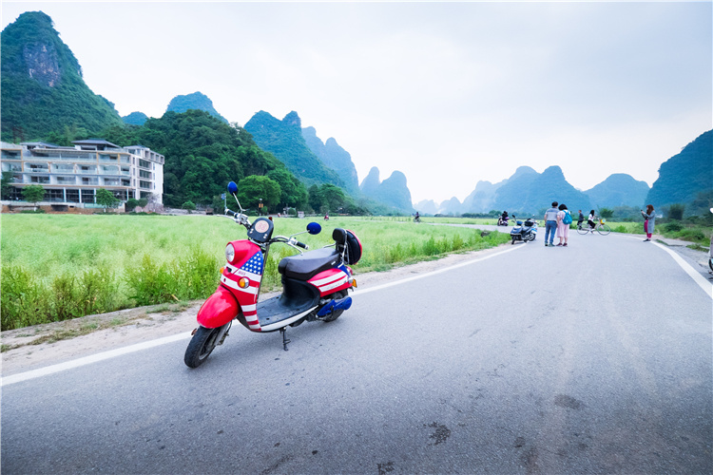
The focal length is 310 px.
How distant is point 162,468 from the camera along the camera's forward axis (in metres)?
1.46

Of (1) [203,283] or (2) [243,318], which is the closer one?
(2) [243,318]

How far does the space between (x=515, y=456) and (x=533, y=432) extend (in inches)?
10.1

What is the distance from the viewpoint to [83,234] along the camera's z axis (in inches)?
509

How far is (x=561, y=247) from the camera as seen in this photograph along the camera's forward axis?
1127cm

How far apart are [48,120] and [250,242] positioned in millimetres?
106606

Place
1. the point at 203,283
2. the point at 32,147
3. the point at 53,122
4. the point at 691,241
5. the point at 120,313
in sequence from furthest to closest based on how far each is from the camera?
1. the point at 53,122
2. the point at 32,147
3. the point at 691,241
4. the point at 203,283
5. the point at 120,313

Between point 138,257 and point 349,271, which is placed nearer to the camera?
point 349,271

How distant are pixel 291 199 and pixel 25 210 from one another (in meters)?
39.7

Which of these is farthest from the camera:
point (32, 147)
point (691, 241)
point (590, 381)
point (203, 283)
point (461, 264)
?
point (32, 147)

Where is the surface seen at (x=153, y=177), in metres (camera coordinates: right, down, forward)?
(-37.77, -11.23, 57.56)

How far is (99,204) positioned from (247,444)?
59935mm

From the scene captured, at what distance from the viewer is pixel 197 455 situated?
1548 mm

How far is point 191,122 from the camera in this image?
230ft

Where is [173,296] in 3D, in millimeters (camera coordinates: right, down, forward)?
(-2419, 786, 4090)

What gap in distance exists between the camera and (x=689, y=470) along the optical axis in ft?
4.83

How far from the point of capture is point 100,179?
167 ft

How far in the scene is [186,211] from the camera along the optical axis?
53.4 metres

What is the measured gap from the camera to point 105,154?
168ft

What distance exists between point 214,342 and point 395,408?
1540 mm

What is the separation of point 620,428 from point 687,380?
3.36 ft

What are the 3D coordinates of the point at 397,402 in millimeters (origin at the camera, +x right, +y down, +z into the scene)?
(264, 1053, 1976)

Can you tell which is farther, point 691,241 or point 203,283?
point 691,241
